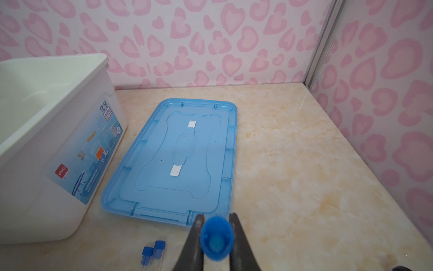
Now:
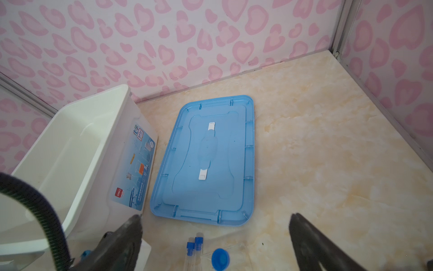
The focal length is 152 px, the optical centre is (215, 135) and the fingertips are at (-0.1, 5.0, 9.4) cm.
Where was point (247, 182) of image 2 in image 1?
[224, 183]
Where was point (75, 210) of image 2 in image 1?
out of view
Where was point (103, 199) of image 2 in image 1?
[37, 171]
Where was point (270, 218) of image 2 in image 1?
[246, 222]
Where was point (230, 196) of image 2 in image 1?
[205, 196]
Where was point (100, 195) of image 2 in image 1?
[33, 165]
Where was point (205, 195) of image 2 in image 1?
[175, 193]
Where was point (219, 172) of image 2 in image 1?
[195, 169]
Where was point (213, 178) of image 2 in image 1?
[187, 175]
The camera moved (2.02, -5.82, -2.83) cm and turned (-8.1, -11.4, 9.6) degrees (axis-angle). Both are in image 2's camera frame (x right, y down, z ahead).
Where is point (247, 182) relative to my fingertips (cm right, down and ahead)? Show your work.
Match in image 1: (224, 183)
Lens distortion: small
Without the rotation = (224, 183) rotated by (8.1, 11.4, -9.6) degrees = (260, 157)
Shift in y = 157 - 182 = -25 px
Pixels from centre = 157 - 135 = 22 px
Depth = (focal length * move down - pixels from centre * move ahead) / shift = (152 * (-5.82) - 22 * (-2.83)) / (-25) = (-884.64 - (-62.26)) / (-25) = -822.38 / (-25) = 32.9 cm
Right of the camera: about 7.0 cm
Down from the camera: about 9.5 cm
From the fingertips = (right, down, depth) - fingertips = (7.0, 9.5, 32.9) - (-0.1, 5.0, 9.4) = (7.1, 4.5, 23.5) cm
Between the fingers? no
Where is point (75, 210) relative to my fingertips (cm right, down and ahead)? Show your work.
Match in image 1: out of view, so can't triangulate
Estimated depth: about 21.1 cm
Right of the camera: about -19.5 cm
Down from the camera: about 9.7 cm
From the fingertips = (right, down, depth) - fingertips = (-19.5, 9.7, 21.1) - (-0.1, 5.0, 9.4) = (-19.4, 4.7, 11.7) cm
Between the fingers? no
